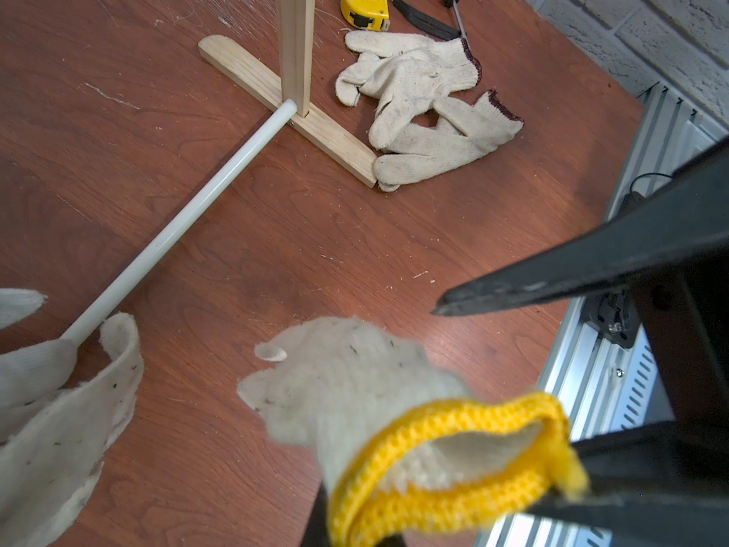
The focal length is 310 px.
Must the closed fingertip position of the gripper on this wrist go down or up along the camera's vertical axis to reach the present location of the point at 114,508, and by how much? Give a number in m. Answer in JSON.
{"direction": "down", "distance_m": 0.123}

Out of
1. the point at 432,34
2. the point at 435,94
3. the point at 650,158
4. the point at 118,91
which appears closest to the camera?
the point at 118,91

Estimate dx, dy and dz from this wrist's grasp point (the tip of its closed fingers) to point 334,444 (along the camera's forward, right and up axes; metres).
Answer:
(-0.021, -0.004, 0.015)

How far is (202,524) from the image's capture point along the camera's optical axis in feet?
0.805

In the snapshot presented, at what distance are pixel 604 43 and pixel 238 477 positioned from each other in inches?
29.49

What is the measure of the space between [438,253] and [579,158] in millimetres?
263

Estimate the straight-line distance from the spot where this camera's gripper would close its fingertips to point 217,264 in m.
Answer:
0.244

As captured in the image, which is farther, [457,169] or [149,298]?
[457,169]

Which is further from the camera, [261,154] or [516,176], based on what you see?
[516,176]

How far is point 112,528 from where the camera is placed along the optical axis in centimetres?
23.0

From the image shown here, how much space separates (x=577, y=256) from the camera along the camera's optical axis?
0.069 meters

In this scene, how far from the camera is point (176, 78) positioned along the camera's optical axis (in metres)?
0.313

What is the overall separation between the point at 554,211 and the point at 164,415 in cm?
48.1

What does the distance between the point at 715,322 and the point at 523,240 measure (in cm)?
32.7

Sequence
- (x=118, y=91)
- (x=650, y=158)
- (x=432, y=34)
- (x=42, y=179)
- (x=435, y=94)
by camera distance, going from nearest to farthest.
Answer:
(x=42, y=179) < (x=118, y=91) < (x=435, y=94) < (x=432, y=34) < (x=650, y=158)

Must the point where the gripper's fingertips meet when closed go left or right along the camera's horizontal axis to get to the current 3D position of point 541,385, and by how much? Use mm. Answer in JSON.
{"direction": "right", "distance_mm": 202}

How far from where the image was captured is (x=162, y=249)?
0.260 meters

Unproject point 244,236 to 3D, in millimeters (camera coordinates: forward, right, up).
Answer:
(298, -118, 34)

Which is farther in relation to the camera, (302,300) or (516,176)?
(516,176)

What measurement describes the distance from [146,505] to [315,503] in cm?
27.0

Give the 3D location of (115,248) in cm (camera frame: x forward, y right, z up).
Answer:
(26.7, -22.4, 2.1)

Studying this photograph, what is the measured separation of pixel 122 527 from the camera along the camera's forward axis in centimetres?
23.2

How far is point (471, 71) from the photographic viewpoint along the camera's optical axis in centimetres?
40.0

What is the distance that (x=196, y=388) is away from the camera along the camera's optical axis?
262mm

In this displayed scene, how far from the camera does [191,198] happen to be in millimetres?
292

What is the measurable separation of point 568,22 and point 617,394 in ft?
1.719

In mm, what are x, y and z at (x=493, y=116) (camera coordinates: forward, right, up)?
(401, 162, 186)
